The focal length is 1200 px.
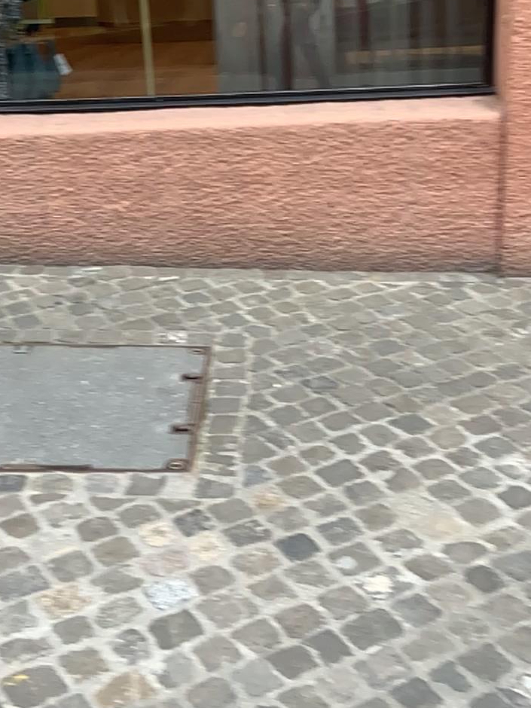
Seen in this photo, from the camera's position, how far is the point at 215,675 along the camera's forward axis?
2.22 metres

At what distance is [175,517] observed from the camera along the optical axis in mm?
2703

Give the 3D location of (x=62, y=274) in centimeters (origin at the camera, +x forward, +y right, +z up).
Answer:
(405, -69, 27)

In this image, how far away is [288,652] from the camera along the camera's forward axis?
7.48 ft

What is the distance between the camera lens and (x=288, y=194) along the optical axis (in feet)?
13.4

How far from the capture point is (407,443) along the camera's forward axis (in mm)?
2998

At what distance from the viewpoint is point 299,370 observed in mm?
3373

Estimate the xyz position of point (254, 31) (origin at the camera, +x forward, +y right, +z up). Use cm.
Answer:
(431, -4, 117)

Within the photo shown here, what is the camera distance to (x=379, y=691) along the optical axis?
7.14 ft

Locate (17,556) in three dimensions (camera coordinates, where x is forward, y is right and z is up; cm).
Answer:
(256, -53, -43)

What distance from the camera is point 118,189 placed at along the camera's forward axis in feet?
13.4

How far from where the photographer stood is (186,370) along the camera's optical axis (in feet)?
11.1
